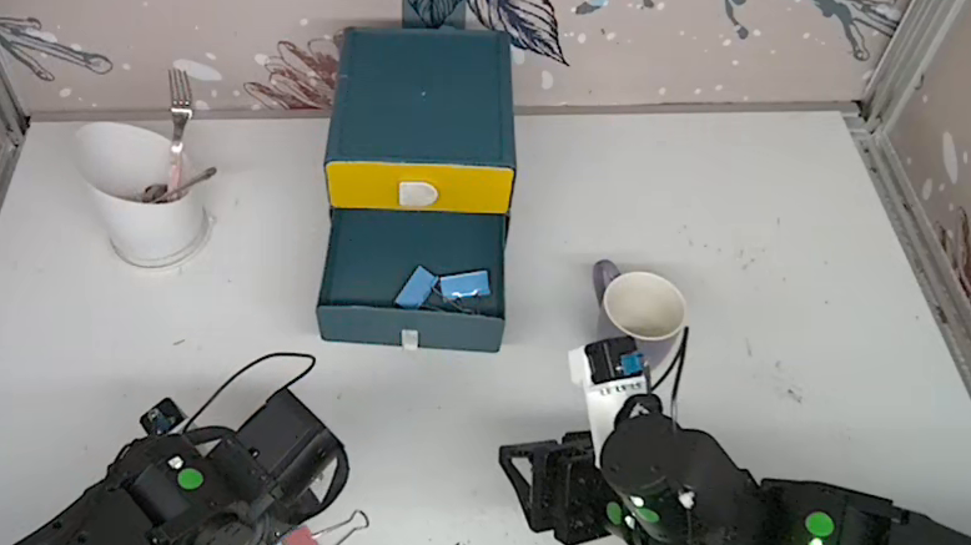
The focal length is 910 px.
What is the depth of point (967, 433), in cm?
94.1
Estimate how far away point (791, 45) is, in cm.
121.5
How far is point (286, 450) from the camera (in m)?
0.619
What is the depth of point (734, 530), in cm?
55.1
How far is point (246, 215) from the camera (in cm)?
111.6
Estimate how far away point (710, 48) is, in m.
1.223
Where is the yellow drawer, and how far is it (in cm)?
(362, 186), 90.1 cm
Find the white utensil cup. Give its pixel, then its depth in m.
(169, 225), 1.026 m
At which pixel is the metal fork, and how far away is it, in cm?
(182, 89), 104.3 cm
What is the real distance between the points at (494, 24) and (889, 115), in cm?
56.0
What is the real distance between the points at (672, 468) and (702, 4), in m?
0.784
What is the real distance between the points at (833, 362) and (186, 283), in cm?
73.4
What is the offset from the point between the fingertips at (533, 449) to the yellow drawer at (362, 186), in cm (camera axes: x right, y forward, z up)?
-14.9, 14.2, 22.1
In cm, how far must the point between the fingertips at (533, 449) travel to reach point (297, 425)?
22.9
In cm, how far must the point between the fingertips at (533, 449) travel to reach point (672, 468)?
23.1
